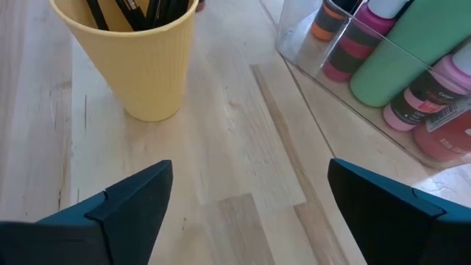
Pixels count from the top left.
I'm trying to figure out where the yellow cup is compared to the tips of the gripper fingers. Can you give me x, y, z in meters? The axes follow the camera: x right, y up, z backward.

-0.065, 0.061, -0.030

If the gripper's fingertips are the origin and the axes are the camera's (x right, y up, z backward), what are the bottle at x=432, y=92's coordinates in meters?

0.159, 0.052, -0.094

